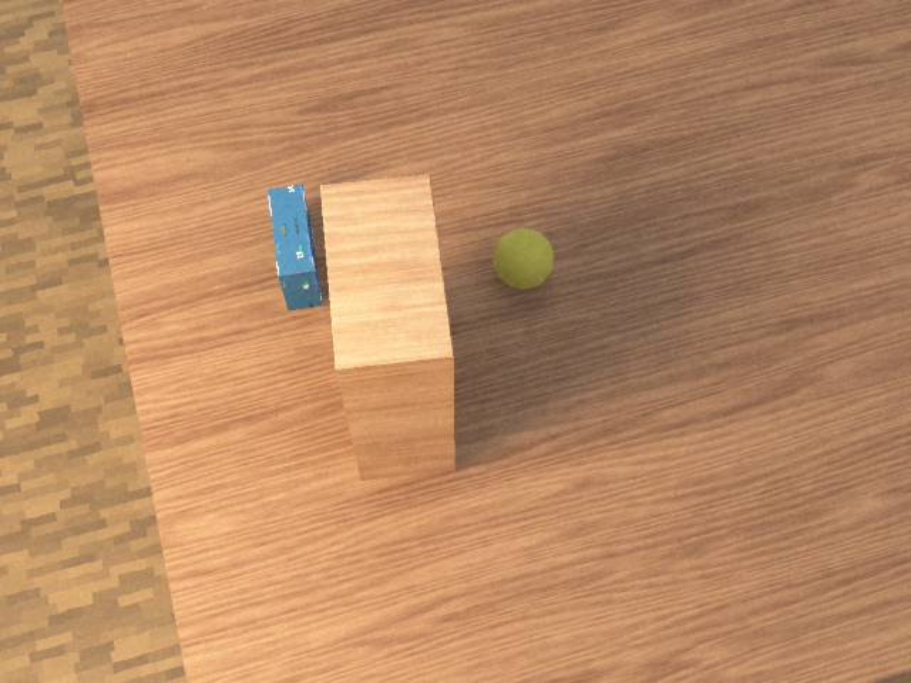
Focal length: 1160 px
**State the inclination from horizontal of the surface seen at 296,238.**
around 0 degrees

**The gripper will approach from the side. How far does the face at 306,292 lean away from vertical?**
around 0 degrees

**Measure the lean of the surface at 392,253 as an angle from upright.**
around 90 degrees

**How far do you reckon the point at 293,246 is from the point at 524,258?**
around 21.0 cm

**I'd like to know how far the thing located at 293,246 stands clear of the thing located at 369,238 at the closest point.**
around 3.3 cm

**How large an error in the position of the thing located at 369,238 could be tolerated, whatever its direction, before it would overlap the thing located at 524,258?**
around 6.8 cm

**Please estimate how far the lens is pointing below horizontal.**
around 65 degrees

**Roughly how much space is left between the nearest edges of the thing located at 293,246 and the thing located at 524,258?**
around 16.5 cm

